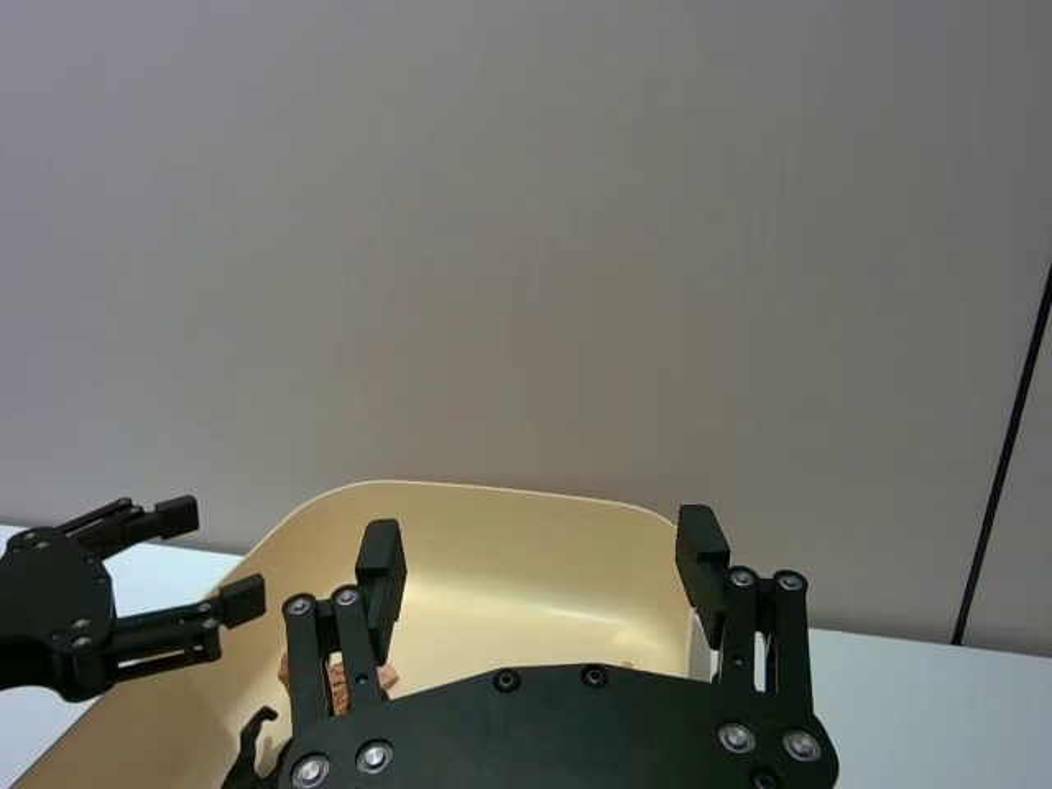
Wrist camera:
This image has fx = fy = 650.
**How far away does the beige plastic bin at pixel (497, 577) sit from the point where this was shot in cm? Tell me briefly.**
The camera sees the beige plastic bin at pixel (497, 577) at a depth of 41.3 cm.

